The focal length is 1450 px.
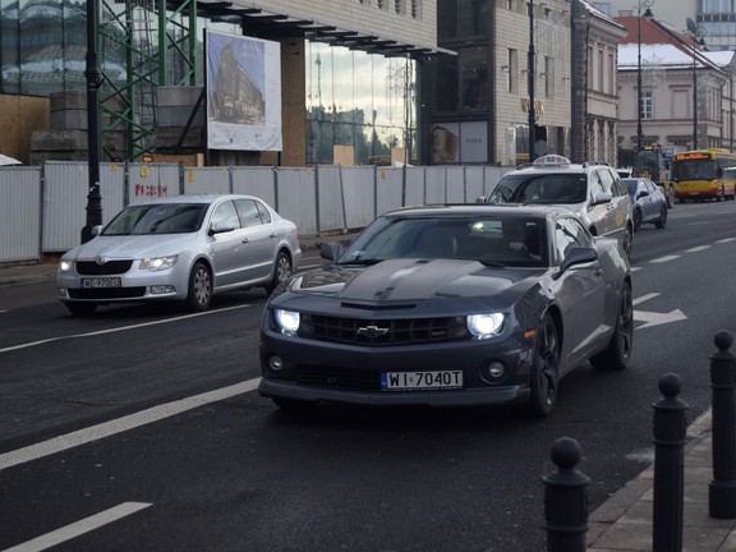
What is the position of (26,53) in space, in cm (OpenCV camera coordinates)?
(-988, -645, 4184)

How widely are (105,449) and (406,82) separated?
174ft

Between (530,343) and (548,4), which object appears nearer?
(530,343)

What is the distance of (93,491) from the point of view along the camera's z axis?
7.23 meters

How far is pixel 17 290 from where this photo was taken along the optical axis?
2341cm

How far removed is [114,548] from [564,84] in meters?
75.7

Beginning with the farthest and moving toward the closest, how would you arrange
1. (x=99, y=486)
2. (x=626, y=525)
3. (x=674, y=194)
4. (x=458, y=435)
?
(x=674, y=194)
(x=458, y=435)
(x=99, y=486)
(x=626, y=525)

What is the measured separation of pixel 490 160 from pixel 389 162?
13.6 meters

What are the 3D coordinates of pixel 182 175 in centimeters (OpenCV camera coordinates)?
(-432, -233, 3366)

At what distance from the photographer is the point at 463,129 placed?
70.3 metres

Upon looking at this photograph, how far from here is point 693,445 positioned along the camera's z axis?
8.17 meters

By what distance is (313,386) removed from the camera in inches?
351

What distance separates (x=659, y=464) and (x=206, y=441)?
399 centimetres

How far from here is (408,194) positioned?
45.6 metres

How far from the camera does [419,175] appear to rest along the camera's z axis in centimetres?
4639

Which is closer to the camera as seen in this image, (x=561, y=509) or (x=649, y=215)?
(x=561, y=509)

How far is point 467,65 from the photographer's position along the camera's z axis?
7129 centimetres

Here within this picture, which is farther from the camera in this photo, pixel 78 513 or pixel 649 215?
pixel 649 215

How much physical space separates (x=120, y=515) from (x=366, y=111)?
51106 mm

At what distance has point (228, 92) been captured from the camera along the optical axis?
41785 millimetres

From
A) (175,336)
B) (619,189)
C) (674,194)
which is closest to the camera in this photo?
(175,336)

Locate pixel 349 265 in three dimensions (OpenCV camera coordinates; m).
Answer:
(-0.13, -0.08, 10.08)

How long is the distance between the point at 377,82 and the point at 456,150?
13168mm
